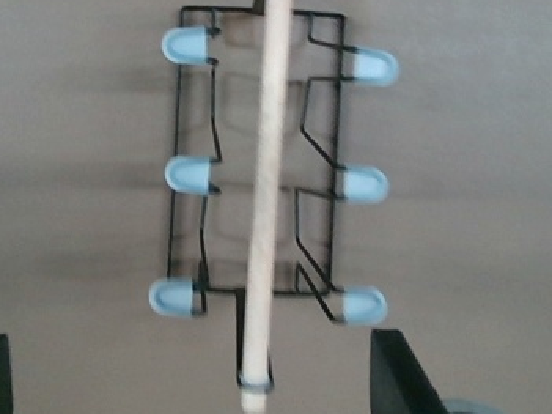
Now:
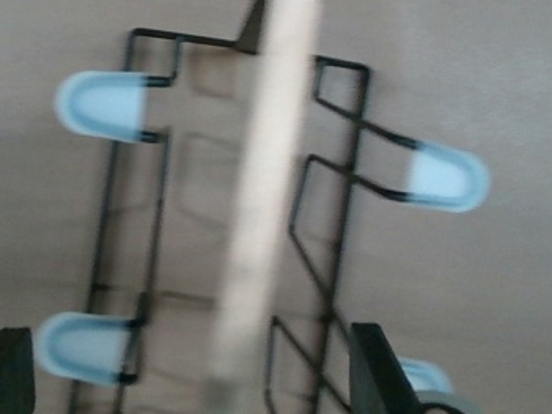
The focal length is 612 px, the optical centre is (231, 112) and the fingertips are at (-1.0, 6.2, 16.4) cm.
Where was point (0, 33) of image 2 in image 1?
[94, 19]
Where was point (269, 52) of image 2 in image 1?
[269, 18]
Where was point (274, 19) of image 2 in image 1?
out of view
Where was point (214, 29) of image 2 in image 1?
[236, 0]
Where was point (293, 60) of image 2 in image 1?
[283, 24]
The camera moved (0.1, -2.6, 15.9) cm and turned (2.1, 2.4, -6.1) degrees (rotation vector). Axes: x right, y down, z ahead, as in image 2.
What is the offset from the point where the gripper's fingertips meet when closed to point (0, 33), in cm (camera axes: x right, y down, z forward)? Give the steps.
Match in image 1: (94, 19)
Lens distortion: small
Corrected for the turn = (94, 19) rotated by (-2.1, -2.4, 6.1) degrees = (77, 26)
Shift in x = 77 - 0 = 77 px
Pixels from centre = 77 - 231 = -154 px
Depth = (focal length * move right - pixels from centre * move ahead) / shift = (612 * 0.1 - (-154) * 15.9) / 77 = (61.2 - (-2448.6)) / 77 = 2509.8 / 77 = 32.6 cm
Right of the camera = (x - centre x) * depth / focal length = (0 - 231) * 32.6 / 612 = -12.3 cm
Down from the camera = (y - centre y) * depth / focal length = (33 - 112) * 32.6 / 612 = -4.2 cm
From the fingertips = (right, down, depth) - fingertips = (-12.3, -4.2, 32.6) - (-1.0, 6.2, 16.4) = (-11.3, -10.4, 16.2) cm
Between the fingers? no
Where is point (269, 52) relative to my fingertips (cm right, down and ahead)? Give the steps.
Match in image 1: (269, 18)
Lens distortion: small
Corrected for the turn = (269, 18) rotated by (-2.1, -2.4, 6.1) degrees = (252, 44)
Shift in x = 252 - 269 = -17 px
Pixels from centre = 252 - 231 = 21 px
Depth = (focal length * move right - pixels from centre * move ahead) / shift = (612 * 0.1 - 21 * 15.9) / (-17) = (61.2 - 333.9) / (-17) = -272.7 / (-17) = 16.0 cm
Right of the camera = (x - centre x) * depth / focal length = (269 - 231) * 16.0 / 612 = 1.0 cm
Down from the camera = (y - centre y) * depth / focal length = (52 - 112) * 16.0 / 612 = -1.6 cm
From the fingertips = (right, down, depth) - fingertips = (1.0, -1.6, 16.0) - (-1.0, 6.2, 16.4) = (2.0, -7.8, -0.4) cm
Between the fingers? no
